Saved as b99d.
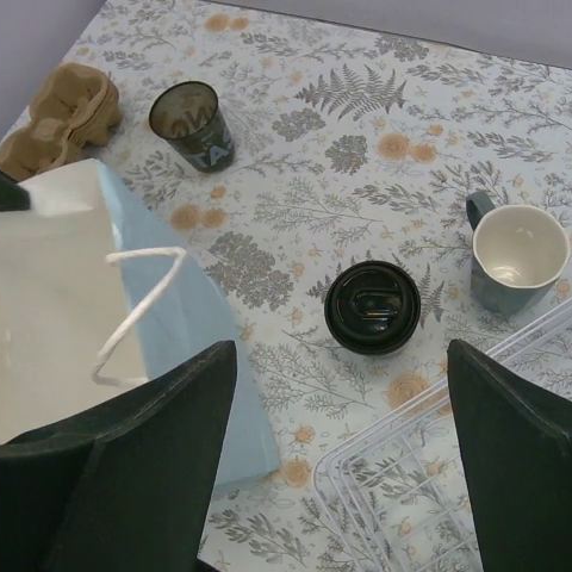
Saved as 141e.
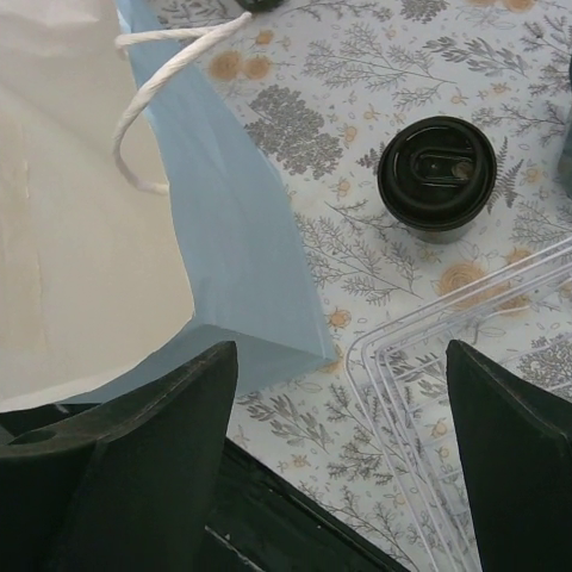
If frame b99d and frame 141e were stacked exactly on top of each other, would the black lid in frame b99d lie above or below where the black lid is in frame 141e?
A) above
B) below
B)

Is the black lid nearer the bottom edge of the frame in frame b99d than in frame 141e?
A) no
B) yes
B)

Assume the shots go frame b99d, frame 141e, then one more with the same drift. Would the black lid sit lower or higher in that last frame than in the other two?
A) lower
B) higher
B)

